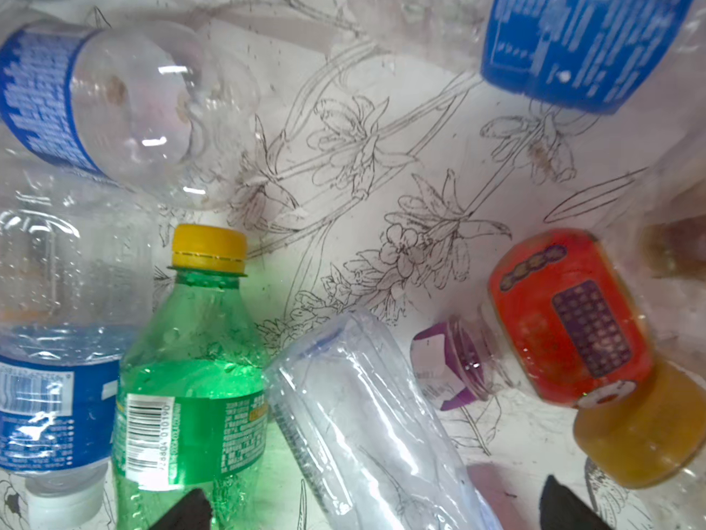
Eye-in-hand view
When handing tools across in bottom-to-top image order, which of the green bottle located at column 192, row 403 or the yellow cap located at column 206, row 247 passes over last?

the yellow cap

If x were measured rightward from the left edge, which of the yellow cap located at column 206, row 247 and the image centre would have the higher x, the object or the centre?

the centre

